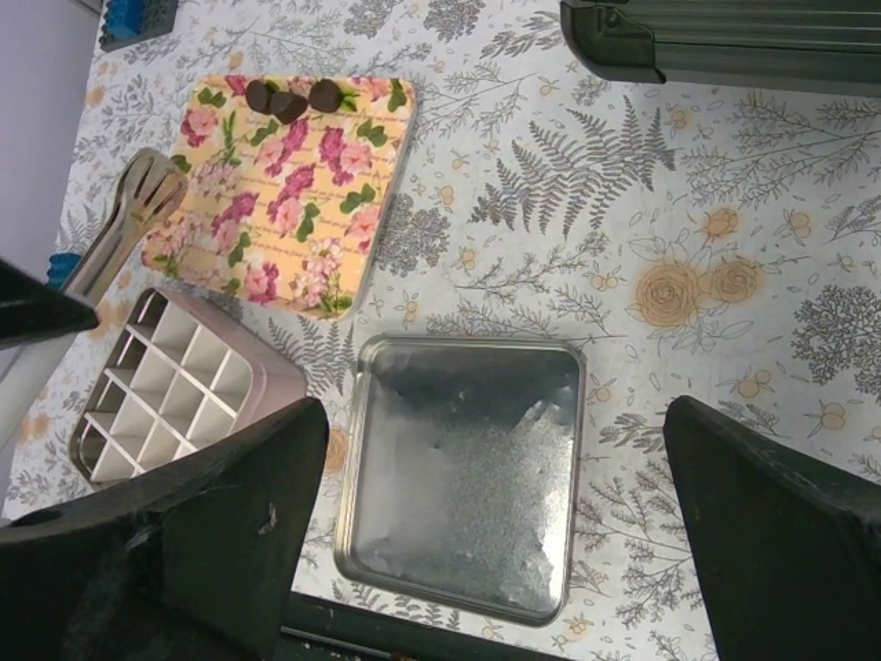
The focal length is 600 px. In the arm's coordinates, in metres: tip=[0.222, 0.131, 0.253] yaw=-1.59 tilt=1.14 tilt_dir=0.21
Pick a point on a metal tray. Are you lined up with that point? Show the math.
Metal tray: pixel (465, 426)
Going straight down, the gripper lands at: (677, 442)
Error right in the image ≈ -0.148 m
Error up in the image ≈ 0.014 m
Image right, in the arm's axes = (cos(yaw), sin(yaw)) = (cos(-1.59), sin(-1.59)) = (-0.019, -1.000)
Image up, in the arm's axes = (-sin(yaw), cos(yaw)) = (1.000, -0.019)
Move = error right × image right + error up × image up = -0.148 × (-0.019, -1.000) + 0.014 × (1.000, -0.019) = (0.017, 0.148) m
Goal = tip + move = (0.222, 0.131) + (0.017, 0.148) = (0.239, 0.279) m
Length of the move = √(0.017² + 0.148²) = 0.149 m
Lined up (within 0.02 m)? 0.149 ≥ 0.02, so no
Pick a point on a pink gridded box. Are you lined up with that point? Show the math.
Pink gridded box: pixel (194, 379)
Going straight down, the gripper lands at: (677, 442)
Error right in the image ≈ -0.371 m
Error up in the image ≈ 0.054 m
Image right, in the arm's axes = (cos(yaw), sin(yaw)) = (cos(-1.59), sin(-1.59)) = (-0.019, -1.000)
Image up, in the arm's axes = (-sin(yaw), cos(yaw)) = (1.000, -0.019)
Move = error right × image right + error up × image up = -0.371 × (-0.019, -1.000) + 0.054 × (1.000, -0.019) = (0.061, 0.370) m
Goal = tip + move = (0.222, 0.131) + (0.061, 0.370) = (0.283, 0.501) m
Length of the move = √(0.061² + 0.370²) = 0.375 m
Lined up (within 0.02 m)? 0.375 ≥ 0.02, so no
